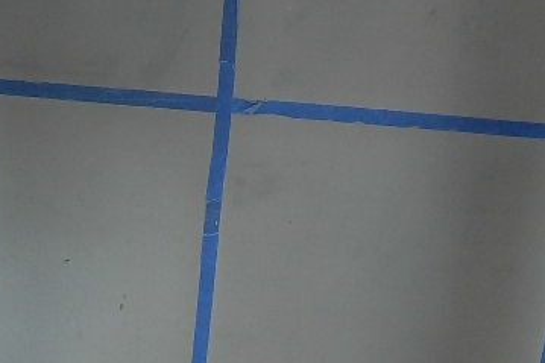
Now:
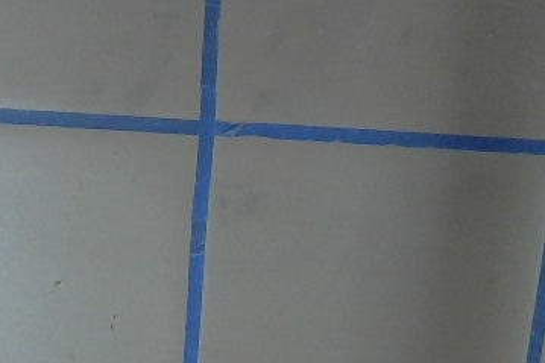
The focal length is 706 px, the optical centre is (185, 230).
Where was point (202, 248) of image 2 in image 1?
[216, 228]
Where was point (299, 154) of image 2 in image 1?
[319, 134]
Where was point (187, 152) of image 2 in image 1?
[203, 129]
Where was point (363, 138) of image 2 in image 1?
[385, 119]
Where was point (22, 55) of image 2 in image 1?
[34, 24]
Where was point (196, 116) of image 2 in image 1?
[213, 92]
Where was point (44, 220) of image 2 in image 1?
[55, 196]
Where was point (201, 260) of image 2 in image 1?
[214, 241]
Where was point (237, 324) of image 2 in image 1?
[250, 307]
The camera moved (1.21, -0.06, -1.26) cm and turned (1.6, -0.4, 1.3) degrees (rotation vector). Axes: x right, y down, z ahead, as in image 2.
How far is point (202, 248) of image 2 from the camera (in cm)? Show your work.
Match in image 1: (216, 228)
Lens distortion: small
Corrected for the turn = (216, 228) rotated by (-1.6, 0.4, -1.3) degrees = (221, 247)
Parallax in x = 221 - 202 = 19 px
Pixels from centre = 221 - 185 = 36 px
Depth = (focal length * move right - pixels from centre * move ahead) / parallax = (706 * 1.21 - 36 * (-1.26)) / 19 = (854.26 - (-45.36)) / 19 = 899.62 / 19 = 47.3 cm
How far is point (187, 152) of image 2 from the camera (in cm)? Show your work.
Match in image 1: (203, 129)
Lens distortion: small
Corrected for the turn = (203, 129) rotated by (-1.6, 0.4, -1.3) degrees = (206, 149)
Parallax in x = 206 - 187 = 19 px
Pixels from centre = 206 - 185 = 21 px
Depth = (focal length * move right - pixels from centre * move ahead) / parallax = (706 * 1.21 - 21 * (-1.26)) / 19 = (854.26 - (-26.46)) / 19 = 880.72 / 19 = 46.4 cm
